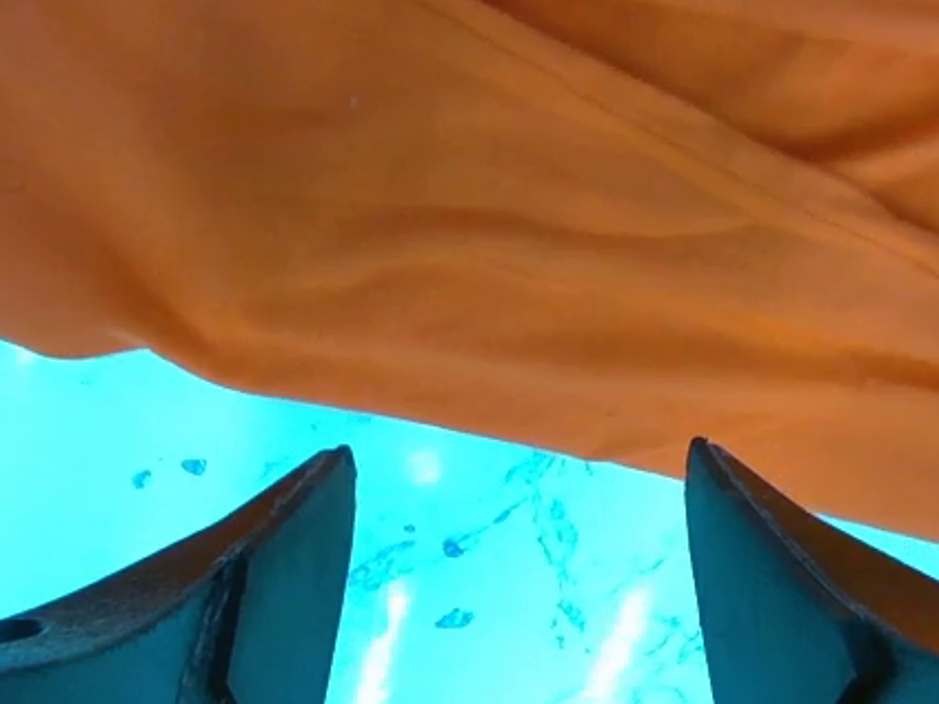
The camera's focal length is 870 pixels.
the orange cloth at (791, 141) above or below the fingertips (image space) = above
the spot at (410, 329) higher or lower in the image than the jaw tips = higher
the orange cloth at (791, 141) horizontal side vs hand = right
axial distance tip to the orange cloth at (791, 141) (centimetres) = 9
